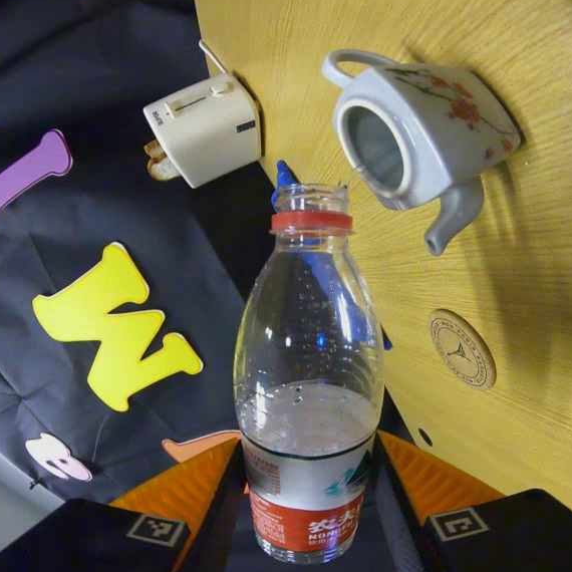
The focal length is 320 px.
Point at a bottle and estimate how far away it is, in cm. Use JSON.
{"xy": [309, 339], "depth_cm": 9.9}
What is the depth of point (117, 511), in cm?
6.2
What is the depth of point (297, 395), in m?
0.099
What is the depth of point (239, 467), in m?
0.117
